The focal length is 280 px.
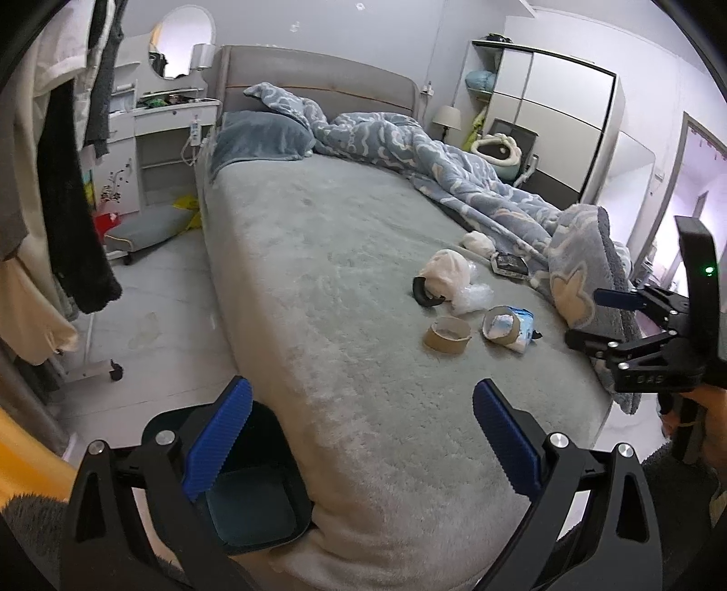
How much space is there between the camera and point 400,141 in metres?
0.949

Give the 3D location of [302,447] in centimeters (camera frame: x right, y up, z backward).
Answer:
(-6.3, -15.6, -26.5)

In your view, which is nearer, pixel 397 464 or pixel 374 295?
pixel 397 464

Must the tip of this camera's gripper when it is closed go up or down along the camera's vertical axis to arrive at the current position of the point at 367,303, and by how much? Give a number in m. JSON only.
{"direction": "up", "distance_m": 0.032}

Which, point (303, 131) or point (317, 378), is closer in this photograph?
point (317, 378)

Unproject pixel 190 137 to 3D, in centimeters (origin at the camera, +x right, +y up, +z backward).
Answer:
(-91.3, 87.1, -109.2)

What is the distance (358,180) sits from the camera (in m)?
0.815

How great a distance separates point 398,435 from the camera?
217 mm

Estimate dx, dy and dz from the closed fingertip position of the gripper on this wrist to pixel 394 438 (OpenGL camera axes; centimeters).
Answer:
(2.8, -8.2, -8.5)

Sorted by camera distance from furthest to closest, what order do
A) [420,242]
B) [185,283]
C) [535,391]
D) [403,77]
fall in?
[403,77] → [185,283] → [420,242] → [535,391]

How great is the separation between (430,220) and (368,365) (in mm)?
483

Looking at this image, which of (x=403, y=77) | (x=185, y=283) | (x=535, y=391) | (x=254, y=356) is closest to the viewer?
(x=535, y=391)

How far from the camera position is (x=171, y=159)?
127.8 cm

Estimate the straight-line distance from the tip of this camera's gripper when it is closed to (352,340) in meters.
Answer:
0.165

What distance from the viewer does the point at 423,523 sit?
0.531 feet

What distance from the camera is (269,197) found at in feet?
1.910

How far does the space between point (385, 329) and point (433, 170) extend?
687mm

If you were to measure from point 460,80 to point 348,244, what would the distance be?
9.124 ft

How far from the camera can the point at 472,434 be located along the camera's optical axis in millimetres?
218

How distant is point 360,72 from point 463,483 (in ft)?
7.284

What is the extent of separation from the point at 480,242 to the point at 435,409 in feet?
1.330

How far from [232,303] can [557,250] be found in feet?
2.069

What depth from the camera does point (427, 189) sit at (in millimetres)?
814

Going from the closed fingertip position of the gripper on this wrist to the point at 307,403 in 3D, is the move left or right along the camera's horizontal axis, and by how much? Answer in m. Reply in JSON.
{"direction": "left", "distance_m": 0.053}

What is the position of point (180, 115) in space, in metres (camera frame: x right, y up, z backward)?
(-0.961, 0.982, -0.998)

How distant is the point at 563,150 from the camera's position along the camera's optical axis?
1495mm

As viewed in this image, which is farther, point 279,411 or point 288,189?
point 288,189
